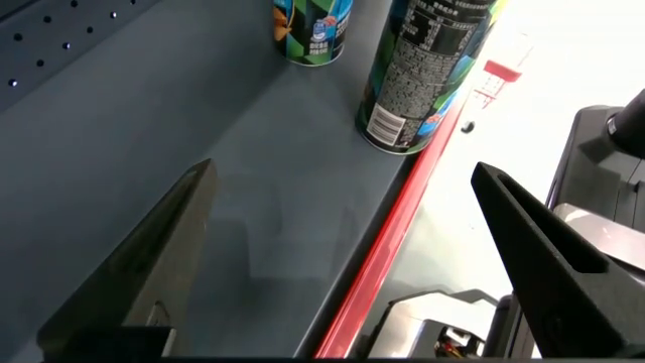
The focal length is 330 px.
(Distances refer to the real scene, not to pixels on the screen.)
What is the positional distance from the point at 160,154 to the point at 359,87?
0.552 feet

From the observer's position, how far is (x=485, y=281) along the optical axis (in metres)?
1.082

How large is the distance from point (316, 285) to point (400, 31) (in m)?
0.159

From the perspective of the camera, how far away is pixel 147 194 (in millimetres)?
225

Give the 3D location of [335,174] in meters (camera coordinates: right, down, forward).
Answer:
(0.011, -0.010, 0.242)

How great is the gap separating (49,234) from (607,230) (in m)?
0.550

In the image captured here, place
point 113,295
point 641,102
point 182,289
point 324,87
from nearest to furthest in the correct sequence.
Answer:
point 113,295 → point 182,289 → point 324,87 → point 641,102

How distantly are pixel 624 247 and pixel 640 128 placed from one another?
0.517 feet

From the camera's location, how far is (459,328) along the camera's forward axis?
2.985 feet

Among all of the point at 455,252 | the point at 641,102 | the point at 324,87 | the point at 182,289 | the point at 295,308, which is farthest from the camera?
the point at 455,252

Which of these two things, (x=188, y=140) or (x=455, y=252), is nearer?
(x=188, y=140)

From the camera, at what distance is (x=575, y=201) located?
41.9 cm

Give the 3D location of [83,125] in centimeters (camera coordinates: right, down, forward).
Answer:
(-17.9, -4.8, 24.7)

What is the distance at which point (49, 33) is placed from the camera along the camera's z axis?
25.1 cm

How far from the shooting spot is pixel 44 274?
19.6 centimetres

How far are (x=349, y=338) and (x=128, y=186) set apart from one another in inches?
7.04

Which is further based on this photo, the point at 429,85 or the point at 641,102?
the point at 641,102

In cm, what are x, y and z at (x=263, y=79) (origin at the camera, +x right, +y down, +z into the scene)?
(-4.9, -9.4, 28.2)

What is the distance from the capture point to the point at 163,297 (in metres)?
0.082

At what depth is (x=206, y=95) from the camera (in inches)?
10.59

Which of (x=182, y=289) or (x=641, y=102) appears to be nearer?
(x=182, y=289)

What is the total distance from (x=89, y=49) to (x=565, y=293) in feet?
1.178

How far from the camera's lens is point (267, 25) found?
1.030 ft
